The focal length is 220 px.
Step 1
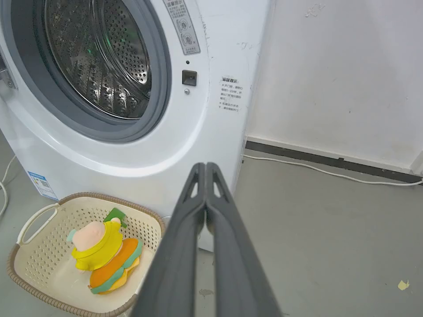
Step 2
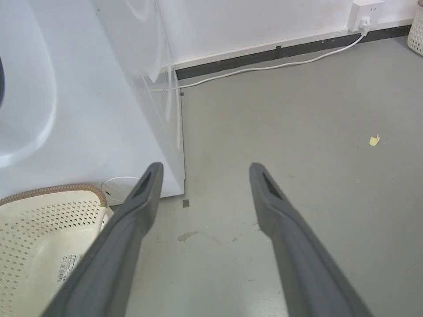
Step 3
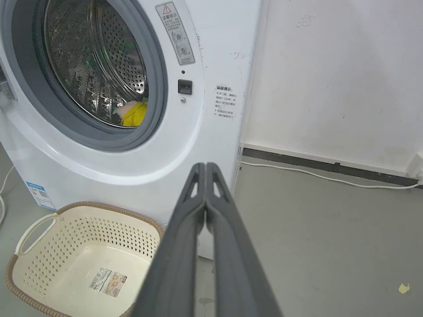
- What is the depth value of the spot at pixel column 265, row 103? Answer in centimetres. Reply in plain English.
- Around 84.4 cm.
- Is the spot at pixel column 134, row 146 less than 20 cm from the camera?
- No
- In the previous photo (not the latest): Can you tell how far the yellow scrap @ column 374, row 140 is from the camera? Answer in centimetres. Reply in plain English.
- Around 57.4 cm.
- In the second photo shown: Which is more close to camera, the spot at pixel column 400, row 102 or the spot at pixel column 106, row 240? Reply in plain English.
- It looks like the spot at pixel column 106, row 240 is nearer.
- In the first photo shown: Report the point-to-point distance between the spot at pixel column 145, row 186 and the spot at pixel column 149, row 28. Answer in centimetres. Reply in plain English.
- Estimated: 31.8 cm.
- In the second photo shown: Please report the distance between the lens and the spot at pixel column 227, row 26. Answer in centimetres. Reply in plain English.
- 72.3 cm from the camera.
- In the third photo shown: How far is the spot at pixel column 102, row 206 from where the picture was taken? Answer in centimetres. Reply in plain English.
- 54.8 cm from the camera.
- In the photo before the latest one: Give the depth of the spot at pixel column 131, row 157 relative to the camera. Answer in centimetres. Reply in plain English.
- Its depth is about 38.0 cm.
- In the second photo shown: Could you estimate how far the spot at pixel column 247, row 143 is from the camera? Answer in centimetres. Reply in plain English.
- 62.4 cm from the camera.
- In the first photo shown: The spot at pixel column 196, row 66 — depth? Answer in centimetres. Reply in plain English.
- Estimated at 31.2 cm.
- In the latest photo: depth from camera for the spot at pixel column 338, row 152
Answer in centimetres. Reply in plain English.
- 88.6 cm from the camera.
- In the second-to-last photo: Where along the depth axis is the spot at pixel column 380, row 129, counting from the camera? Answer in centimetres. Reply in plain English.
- 59.1 cm or so.
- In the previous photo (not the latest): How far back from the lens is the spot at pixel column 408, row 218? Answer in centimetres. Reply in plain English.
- 44.7 cm, roughly.
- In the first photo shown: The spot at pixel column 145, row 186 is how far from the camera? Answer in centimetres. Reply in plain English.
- I'd estimate 48.4 cm.
